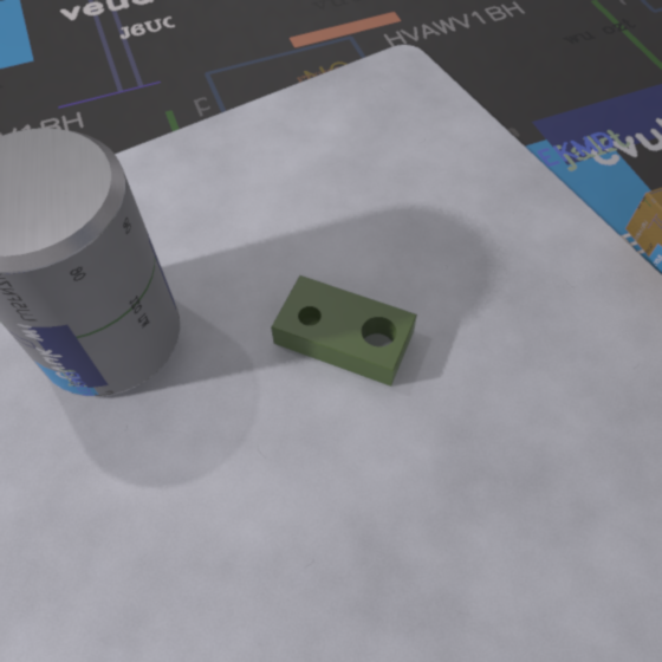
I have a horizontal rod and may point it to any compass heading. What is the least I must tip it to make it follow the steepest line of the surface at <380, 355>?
0 deg.
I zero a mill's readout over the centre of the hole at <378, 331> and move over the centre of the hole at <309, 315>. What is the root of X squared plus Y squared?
3.6 cm.
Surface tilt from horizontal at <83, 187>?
0 deg.
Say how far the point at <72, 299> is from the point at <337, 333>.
12.5 cm.
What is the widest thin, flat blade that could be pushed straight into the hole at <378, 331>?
1.8 cm.
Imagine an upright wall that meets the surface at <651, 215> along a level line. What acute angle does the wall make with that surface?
0 deg.
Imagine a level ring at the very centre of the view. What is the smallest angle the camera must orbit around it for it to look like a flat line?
58 deg.
